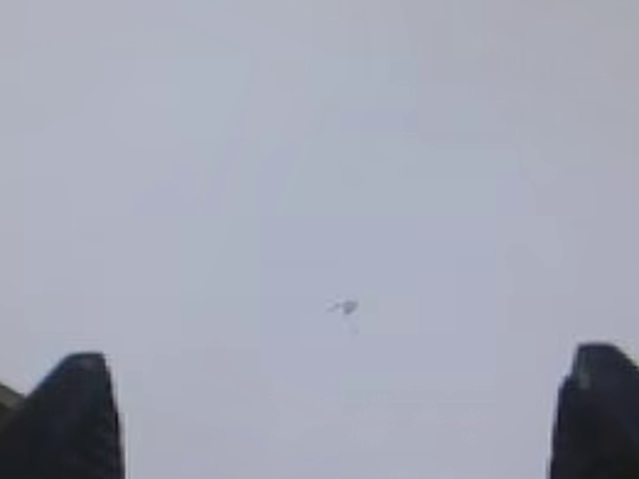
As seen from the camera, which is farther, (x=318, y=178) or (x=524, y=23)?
(x=524, y=23)

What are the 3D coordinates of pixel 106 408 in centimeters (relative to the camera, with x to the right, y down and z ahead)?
(-1.9, 1.5, 10.9)

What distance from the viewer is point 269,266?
1.279 ft

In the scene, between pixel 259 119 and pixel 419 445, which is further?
pixel 259 119

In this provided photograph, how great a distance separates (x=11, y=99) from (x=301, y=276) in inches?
5.00

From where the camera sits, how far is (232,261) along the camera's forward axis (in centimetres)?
39.0

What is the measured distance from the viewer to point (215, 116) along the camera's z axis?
1.390ft

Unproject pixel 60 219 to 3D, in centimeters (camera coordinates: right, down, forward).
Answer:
(-8.5, -0.7, 39.9)

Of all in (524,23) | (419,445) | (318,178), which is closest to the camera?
(419,445)

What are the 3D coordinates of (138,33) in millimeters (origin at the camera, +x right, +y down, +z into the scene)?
(-67, -77, 446)

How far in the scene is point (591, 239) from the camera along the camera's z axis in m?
0.395

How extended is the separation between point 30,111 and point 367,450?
0.171 meters

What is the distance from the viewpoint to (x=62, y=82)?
43.2cm

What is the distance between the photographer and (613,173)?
41.0 cm

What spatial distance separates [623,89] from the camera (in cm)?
43.1

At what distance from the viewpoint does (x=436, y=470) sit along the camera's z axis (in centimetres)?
35.2

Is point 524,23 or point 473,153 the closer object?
point 473,153

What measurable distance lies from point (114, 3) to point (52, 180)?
85mm

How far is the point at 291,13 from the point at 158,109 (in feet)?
0.217

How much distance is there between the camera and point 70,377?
113 millimetres

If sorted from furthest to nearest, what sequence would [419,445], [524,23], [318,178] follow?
[524,23], [318,178], [419,445]

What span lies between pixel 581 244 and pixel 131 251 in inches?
5.75

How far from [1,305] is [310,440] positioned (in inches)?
4.19
